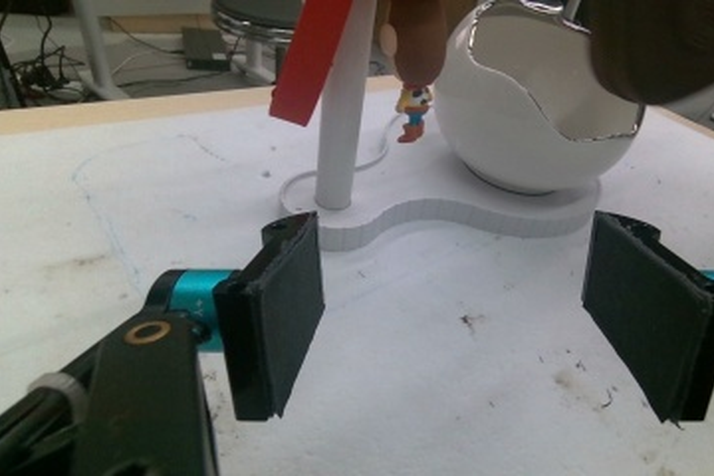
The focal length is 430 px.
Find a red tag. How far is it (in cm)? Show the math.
Pixel: (310, 58)
Opposite edges: (287, 50), (330, 65)
Apparent span = √((330 - 287)² + (65 - 50)²) = 46 px
Real span ≈ 1.7 cm
Depth = focal length × real span / apparent span = 430 × 1.7 / 46 = 15.9 cm
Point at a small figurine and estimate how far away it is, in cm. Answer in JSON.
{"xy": [411, 34], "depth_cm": 16.1}
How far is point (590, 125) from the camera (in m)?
0.307
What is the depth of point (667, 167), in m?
0.423
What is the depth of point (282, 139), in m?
0.310
